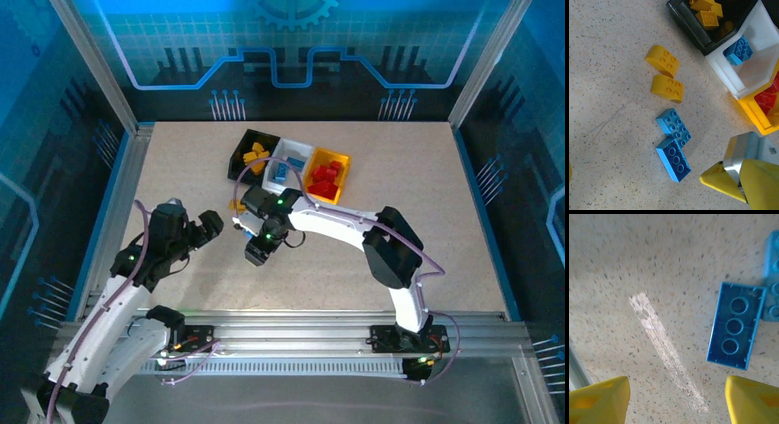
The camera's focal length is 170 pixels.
distance from fingertips to the yellow bin at (757, 120) (cm): 37.2
fingertip plane to the black bin at (687, 26) (cm): 27.3
L/R of the black bin at (687, 26) w.r.t. gripper: right
forward end effector travel left to the white bin at (762, 26) (cm): 36.4
the white bin at (762, 26) side relative to gripper (left/right): right
